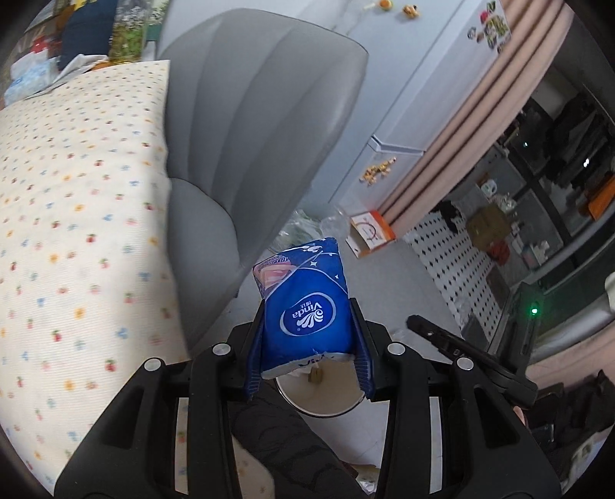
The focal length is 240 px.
The scene depth at the grey chair located at <261, 115> is 0.391 meters.
The round waste bin located at <327, 399> sits 0.517 meters from the camera.
Between the grey floor located at <415, 276> and the round waste bin located at <327, 399>, the distance is 1.058 meters.
